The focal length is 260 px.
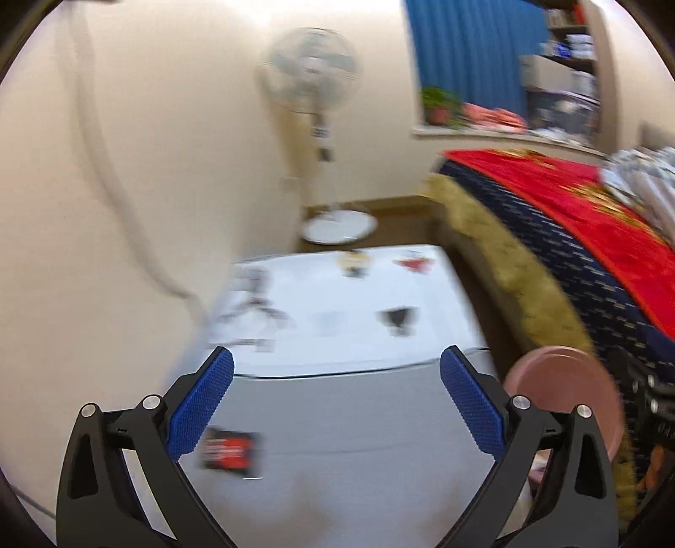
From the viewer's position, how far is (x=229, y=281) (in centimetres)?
57.3

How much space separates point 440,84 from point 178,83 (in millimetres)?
2073

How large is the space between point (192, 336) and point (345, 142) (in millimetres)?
1338

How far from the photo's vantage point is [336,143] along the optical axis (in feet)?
4.488

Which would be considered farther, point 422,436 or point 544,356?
point 544,356

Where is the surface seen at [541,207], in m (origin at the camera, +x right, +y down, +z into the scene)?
(0.481, -0.159, 0.460)

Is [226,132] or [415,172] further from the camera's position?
[415,172]

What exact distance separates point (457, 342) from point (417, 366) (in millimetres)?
78

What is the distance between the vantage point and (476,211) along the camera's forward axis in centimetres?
74.0

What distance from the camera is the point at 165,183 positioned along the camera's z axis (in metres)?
0.351

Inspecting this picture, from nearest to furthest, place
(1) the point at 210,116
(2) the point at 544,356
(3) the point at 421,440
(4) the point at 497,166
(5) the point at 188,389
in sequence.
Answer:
(5) the point at 188,389
(3) the point at 421,440
(2) the point at 544,356
(1) the point at 210,116
(4) the point at 497,166

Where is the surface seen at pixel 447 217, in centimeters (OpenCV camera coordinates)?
(45.5, -23.9, 100.0)

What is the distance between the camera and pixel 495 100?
1.598m

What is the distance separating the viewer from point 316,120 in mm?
1112

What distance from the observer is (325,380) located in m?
0.366

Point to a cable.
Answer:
(106,169)

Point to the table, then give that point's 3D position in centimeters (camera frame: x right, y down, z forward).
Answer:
[338,422], at (0.0, 19.7, 30.9)

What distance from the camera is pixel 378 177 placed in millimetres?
1502

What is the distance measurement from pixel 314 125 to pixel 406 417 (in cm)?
127.1
